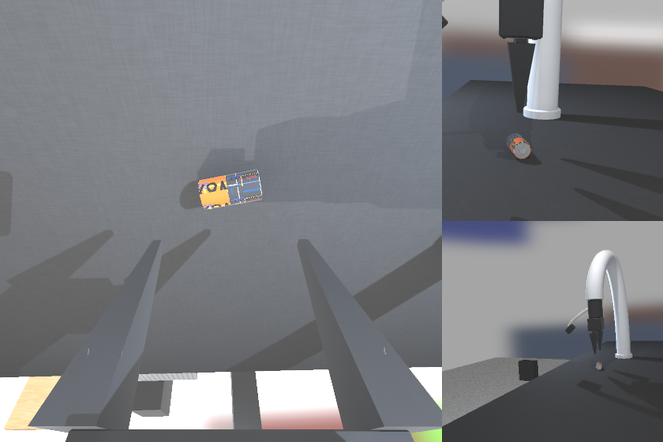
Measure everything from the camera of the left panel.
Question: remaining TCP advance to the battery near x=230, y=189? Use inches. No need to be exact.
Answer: ~2 in

